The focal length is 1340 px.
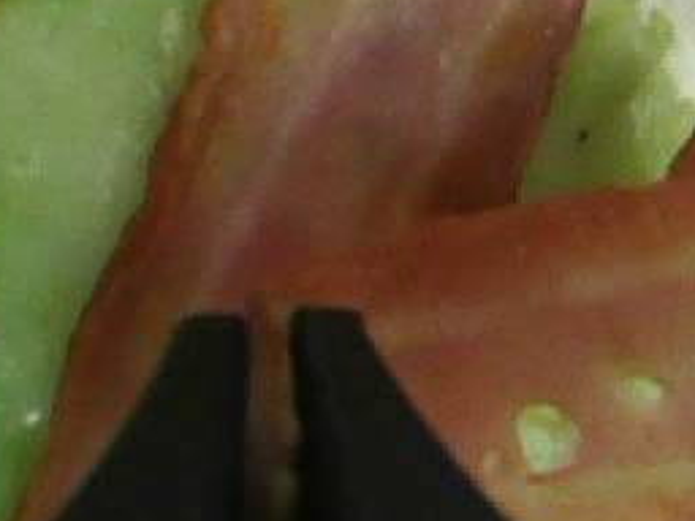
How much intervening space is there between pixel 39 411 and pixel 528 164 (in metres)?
0.063

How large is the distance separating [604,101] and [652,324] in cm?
4.3

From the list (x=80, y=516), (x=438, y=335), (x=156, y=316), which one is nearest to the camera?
(x=80, y=516)

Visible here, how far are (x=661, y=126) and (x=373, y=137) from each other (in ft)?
0.133

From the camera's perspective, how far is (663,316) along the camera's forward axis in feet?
0.428

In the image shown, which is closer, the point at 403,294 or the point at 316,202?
the point at 403,294

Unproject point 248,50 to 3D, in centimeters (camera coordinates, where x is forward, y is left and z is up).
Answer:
(14.7, 1.1, 2.3)

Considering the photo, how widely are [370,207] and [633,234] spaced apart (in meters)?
0.033

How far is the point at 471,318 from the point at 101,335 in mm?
43

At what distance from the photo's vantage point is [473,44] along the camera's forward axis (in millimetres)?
153

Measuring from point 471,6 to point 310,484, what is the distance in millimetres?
72

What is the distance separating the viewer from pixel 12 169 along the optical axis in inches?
5.61

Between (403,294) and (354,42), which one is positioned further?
(354,42)

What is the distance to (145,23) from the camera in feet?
0.477

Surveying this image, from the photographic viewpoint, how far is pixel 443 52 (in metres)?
0.152

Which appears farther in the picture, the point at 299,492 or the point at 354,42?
the point at 354,42

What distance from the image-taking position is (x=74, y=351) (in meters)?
0.146

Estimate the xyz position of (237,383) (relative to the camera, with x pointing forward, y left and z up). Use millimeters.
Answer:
(104, 8, -9)

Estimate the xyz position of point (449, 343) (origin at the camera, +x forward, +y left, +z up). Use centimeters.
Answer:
(12.5, -0.9, -0.7)

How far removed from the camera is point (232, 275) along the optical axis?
0.147m

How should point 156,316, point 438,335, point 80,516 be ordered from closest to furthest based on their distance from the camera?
point 80,516 < point 438,335 < point 156,316

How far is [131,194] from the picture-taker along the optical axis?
0.482ft

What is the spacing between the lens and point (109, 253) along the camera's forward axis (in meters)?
0.147
